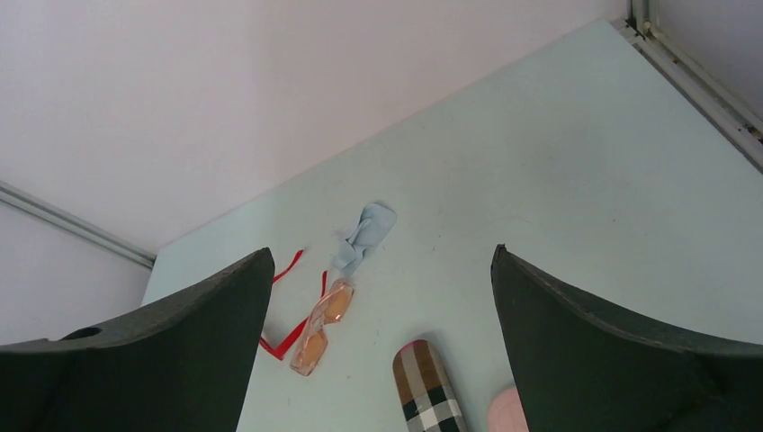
How far is the plaid case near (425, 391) from where the fingertips are in inches? No need to be exact.
=> 13 inches
